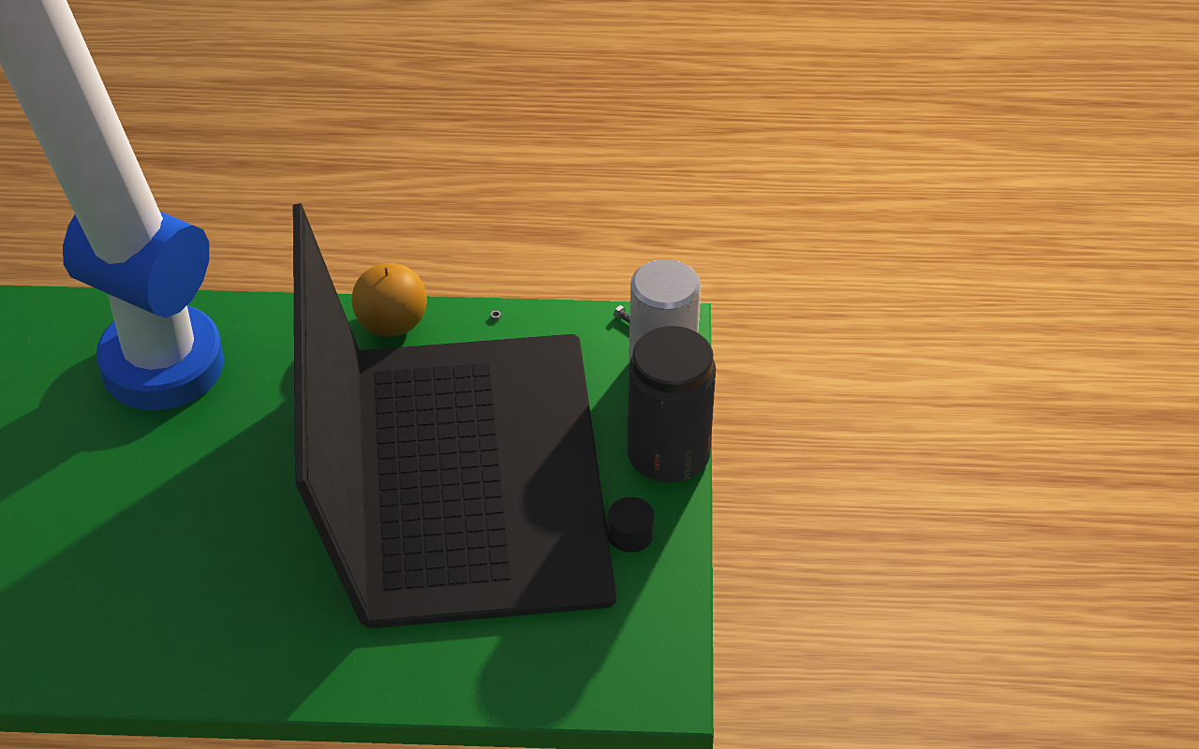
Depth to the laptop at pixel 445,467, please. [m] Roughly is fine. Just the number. 1.9
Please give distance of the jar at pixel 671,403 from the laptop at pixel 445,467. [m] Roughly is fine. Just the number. 0.2
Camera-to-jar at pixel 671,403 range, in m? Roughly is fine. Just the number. 1.8
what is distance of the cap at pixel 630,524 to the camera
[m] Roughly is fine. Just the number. 1.8
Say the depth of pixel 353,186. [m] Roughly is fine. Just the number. 3.3
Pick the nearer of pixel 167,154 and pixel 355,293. pixel 355,293
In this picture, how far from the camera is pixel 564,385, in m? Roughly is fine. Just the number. 1.9
